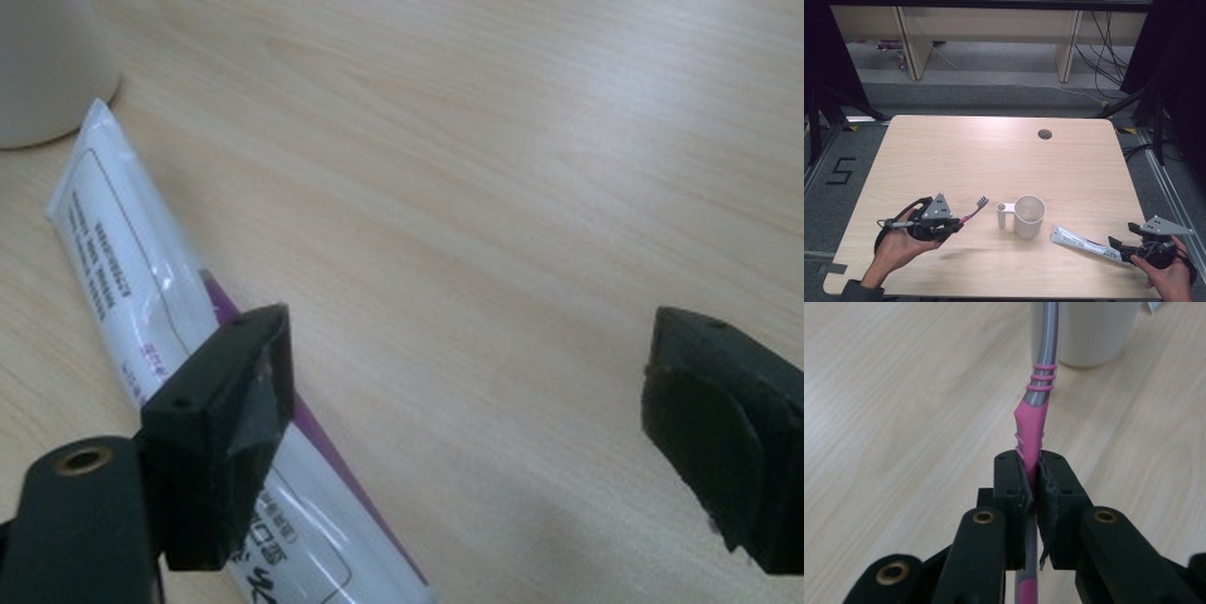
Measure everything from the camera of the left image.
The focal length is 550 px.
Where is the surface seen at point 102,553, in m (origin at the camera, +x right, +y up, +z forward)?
(-0.028, -0.023, 0.051)

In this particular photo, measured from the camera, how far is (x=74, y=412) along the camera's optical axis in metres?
0.155

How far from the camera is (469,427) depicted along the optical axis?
0.149 m

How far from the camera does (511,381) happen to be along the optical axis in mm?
155

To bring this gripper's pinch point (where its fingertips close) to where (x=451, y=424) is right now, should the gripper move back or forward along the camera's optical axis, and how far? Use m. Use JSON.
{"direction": "forward", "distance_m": 0.037}

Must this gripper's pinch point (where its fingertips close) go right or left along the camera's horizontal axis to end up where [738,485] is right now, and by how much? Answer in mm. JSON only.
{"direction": "right", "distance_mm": 33}

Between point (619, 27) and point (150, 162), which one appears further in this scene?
point (619, 27)

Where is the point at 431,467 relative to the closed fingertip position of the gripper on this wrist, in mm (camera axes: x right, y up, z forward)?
(-5, -37, 31)

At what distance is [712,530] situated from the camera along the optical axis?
0.131 metres

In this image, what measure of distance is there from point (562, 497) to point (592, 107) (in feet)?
0.511

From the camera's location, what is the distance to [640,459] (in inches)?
5.57

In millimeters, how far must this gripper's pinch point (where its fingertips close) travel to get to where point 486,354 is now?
51

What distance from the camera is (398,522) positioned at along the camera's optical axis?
13.6cm

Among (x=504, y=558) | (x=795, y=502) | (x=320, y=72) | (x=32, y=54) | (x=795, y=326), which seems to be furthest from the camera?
(x=320, y=72)

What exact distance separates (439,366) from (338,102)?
12.6 cm

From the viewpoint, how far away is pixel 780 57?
23.1cm

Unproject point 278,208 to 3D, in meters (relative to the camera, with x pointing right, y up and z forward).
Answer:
(-0.044, 0.033, 0.195)

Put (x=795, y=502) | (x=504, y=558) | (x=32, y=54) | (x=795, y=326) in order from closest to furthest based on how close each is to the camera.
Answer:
1. (x=795, y=502)
2. (x=504, y=558)
3. (x=795, y=326)
4. (x=32, y=54)

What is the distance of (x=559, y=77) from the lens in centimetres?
22.9

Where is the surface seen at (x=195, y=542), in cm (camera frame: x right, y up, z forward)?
(-2.6, -3.0, 6.8)

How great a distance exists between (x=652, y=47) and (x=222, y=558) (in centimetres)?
26.1

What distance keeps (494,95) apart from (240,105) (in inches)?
4.13

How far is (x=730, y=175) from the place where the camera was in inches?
7.66

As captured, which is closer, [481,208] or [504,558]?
[504,558]

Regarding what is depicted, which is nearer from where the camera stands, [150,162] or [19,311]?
[19,311]

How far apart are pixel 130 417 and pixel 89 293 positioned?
3.5 centimetres

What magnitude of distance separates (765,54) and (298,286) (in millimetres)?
225
